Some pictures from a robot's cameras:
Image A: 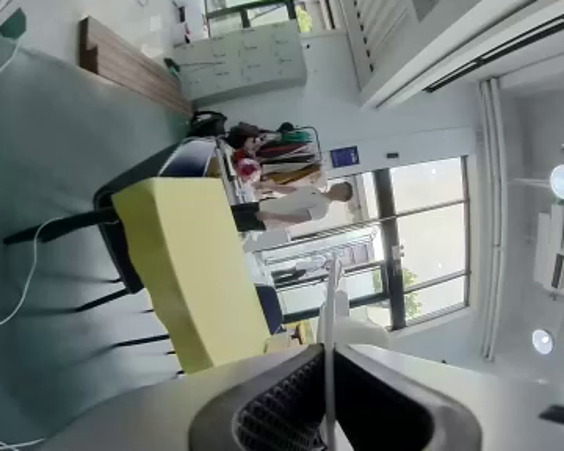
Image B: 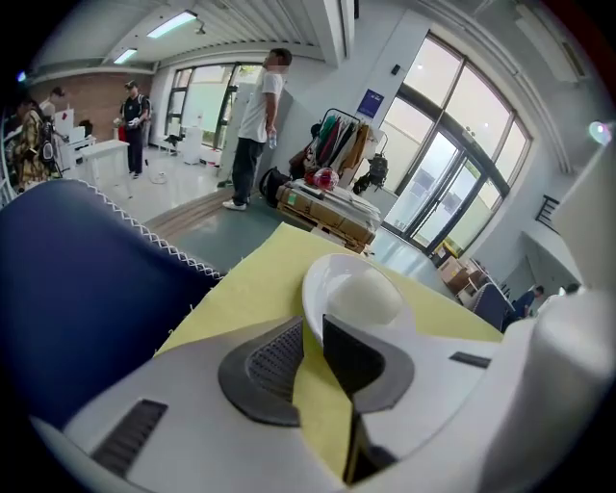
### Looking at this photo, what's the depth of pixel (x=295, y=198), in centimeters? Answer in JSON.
{"result_cm": 164}

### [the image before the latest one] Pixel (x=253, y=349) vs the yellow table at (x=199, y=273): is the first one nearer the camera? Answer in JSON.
{"result": false}

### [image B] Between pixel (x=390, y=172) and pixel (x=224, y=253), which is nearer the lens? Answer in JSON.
{"result": "pixel (x=224, y=253)"}

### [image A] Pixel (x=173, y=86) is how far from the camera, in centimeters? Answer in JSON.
{"result_cm": 277}

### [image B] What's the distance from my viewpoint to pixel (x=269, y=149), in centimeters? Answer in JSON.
{"result_cm": 226}

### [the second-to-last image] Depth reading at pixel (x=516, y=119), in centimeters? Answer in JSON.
{"result_cm": 276}

